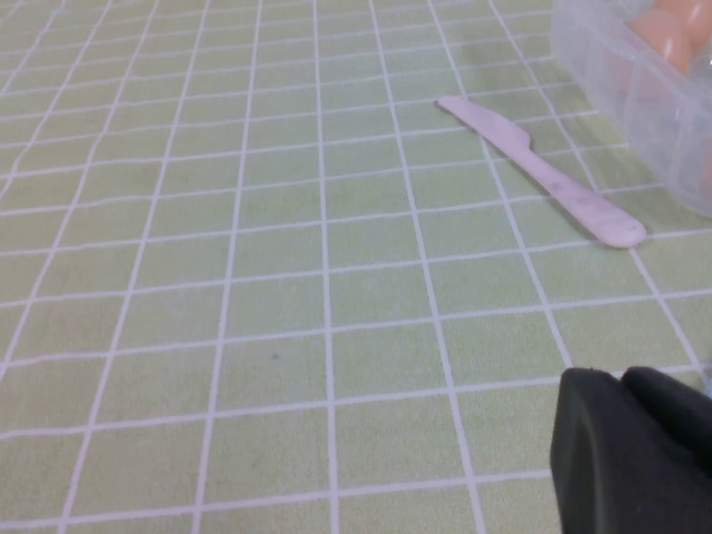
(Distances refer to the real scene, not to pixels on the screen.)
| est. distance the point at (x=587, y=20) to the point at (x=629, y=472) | 36.3 centimetres. |
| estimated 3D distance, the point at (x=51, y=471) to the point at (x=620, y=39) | 33.8 centimetres. |
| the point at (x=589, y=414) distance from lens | 9.6 centimetres. |
